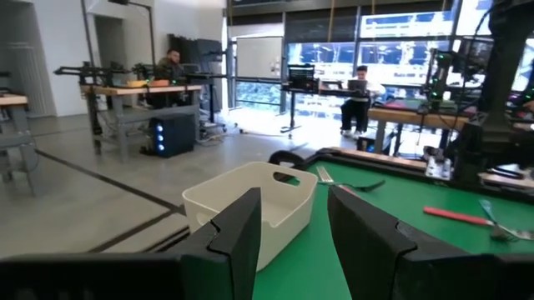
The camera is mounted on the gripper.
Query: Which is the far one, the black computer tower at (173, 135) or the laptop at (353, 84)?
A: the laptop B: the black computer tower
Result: A
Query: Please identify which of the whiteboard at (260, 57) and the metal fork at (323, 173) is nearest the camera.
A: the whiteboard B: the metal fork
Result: B
